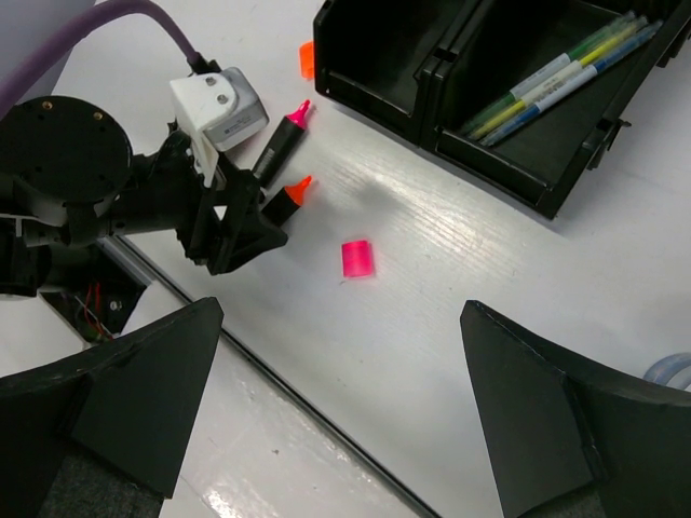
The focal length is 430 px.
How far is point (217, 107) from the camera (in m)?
0.251
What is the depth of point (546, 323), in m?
0.322
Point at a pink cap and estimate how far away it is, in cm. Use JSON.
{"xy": [358, 259], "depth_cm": 37.8}
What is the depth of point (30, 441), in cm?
6.4
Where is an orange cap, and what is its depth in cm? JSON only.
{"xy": [296, 191], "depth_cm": 41.8}
